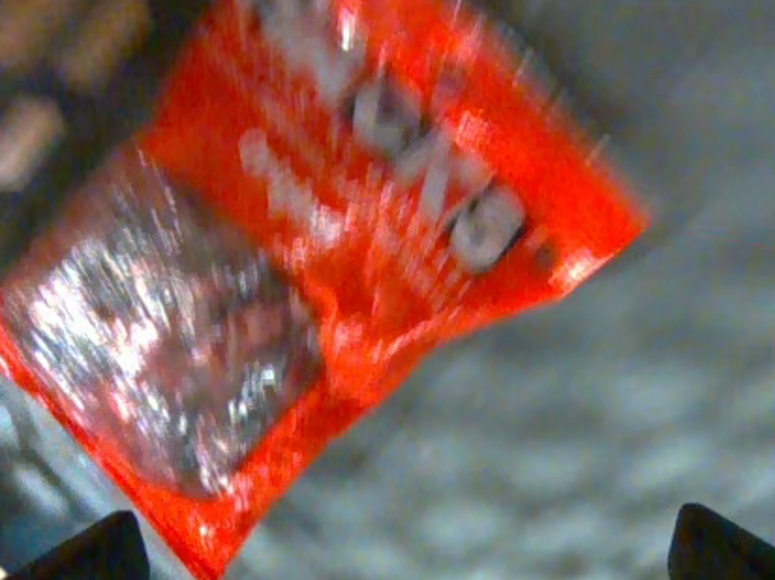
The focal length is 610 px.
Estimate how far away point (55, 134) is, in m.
0.152
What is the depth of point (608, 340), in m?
0.169
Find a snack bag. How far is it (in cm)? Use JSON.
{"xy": [359, 199], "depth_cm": 13.6}
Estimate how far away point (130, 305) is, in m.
0.152
